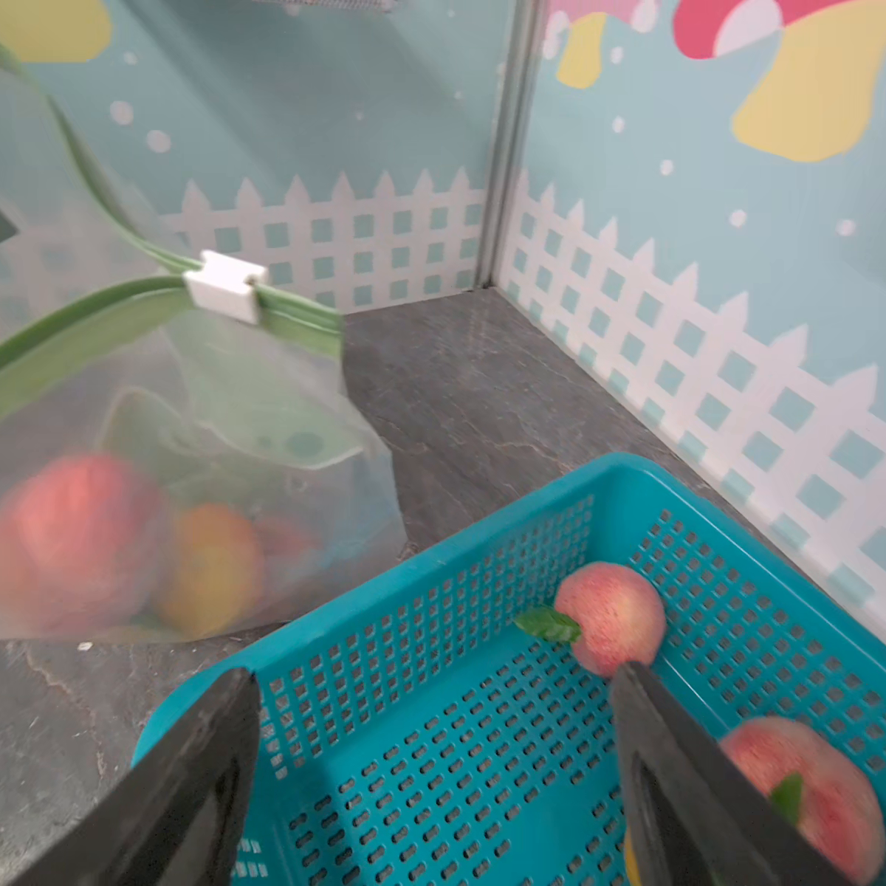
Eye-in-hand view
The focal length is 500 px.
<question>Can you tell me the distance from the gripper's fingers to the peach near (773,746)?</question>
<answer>I estimate 285 mm.</answer>
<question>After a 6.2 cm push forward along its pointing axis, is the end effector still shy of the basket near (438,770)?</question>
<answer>yep</answer>
